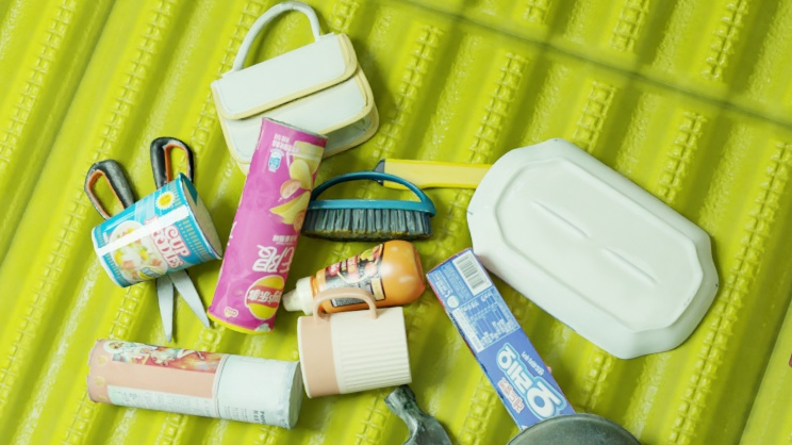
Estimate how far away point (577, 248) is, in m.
0.975
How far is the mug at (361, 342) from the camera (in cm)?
98.2
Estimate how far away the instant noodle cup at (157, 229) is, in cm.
100.9
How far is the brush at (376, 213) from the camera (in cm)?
101.9
